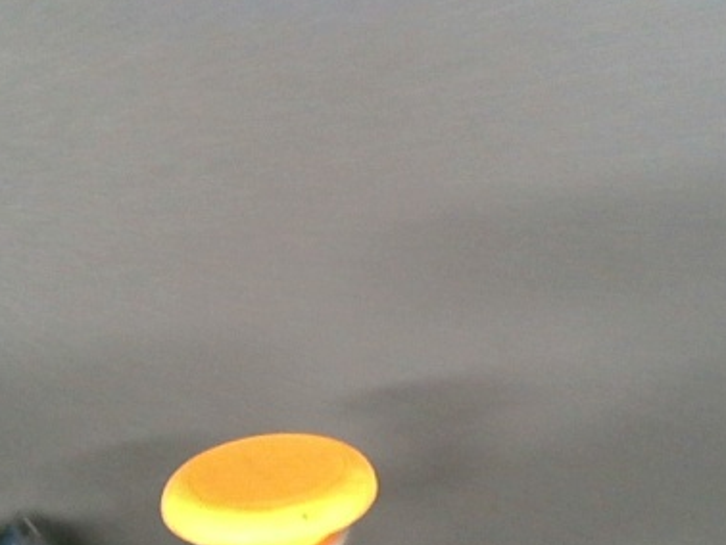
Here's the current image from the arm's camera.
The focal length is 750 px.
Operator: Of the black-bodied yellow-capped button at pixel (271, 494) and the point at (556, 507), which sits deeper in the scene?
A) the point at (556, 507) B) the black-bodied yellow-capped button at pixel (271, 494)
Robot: A) the point at (556, 507)
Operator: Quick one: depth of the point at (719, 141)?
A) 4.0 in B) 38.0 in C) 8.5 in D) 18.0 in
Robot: C) 8.5 in
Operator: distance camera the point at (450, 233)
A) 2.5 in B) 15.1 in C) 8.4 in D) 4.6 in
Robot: C) 8.4 in
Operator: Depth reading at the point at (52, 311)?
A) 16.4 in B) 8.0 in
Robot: B) 8.0 in
